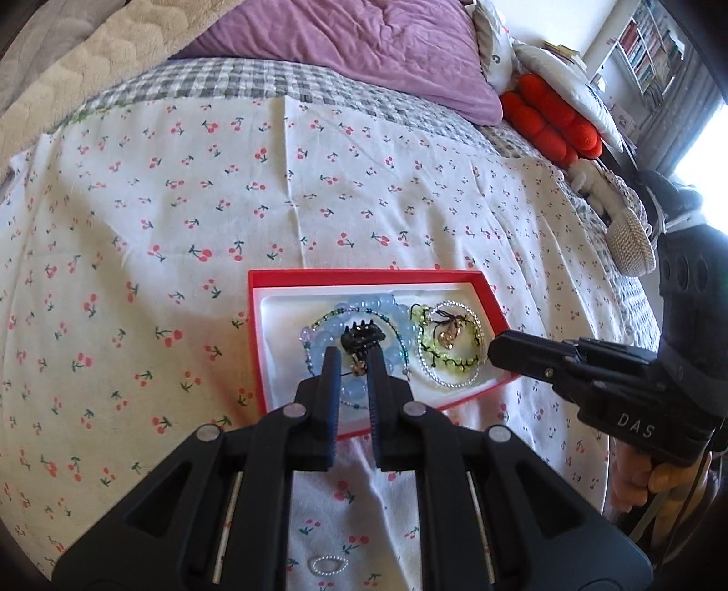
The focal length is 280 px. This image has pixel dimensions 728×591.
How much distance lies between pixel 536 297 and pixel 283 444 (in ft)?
1.18

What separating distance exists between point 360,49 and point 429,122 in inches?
8.84

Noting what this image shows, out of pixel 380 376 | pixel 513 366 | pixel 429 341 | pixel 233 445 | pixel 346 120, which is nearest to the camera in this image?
pixel 233 445

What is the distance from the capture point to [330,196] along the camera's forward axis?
0.851 feet

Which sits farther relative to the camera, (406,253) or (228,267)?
(406,253)

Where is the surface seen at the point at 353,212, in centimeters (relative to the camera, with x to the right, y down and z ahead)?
(0.2, -6.9, 25.5)

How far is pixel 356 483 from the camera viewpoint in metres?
0.15

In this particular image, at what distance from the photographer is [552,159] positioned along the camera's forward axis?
2.188ft

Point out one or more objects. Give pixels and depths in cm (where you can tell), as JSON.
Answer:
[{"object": "red jewelry box", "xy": [255, 328], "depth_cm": 12.9}, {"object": "small pearl ring", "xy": [329, 565]}, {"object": "small earring", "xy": [357, 366], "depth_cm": 14.8}, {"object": "blue bead bracelet", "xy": [387, 305]}]

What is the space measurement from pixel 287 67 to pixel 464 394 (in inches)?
18.65

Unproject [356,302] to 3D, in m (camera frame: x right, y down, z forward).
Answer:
(0.003, 0.010, 0.169)

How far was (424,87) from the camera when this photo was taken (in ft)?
1.56

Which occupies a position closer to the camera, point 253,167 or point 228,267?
point 228,267

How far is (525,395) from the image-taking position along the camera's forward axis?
0.747 feet

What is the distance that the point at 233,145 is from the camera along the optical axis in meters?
0.24

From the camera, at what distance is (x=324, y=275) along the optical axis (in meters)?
0.16

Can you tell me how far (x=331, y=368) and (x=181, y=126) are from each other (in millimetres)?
278

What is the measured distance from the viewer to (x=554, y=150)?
0.64m
